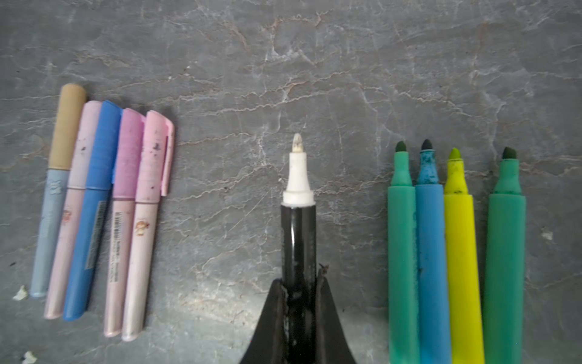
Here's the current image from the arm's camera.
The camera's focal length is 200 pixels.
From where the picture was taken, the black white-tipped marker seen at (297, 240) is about 8.0 cm away.
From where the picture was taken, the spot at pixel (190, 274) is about 13.6 cm away.
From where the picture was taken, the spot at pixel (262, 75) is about 14.6 cm away.
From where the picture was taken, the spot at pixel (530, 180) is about 12.4 cm away.
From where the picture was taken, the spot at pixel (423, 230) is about 11.4 cm away.
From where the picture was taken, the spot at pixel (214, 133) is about 14.5 cm away.
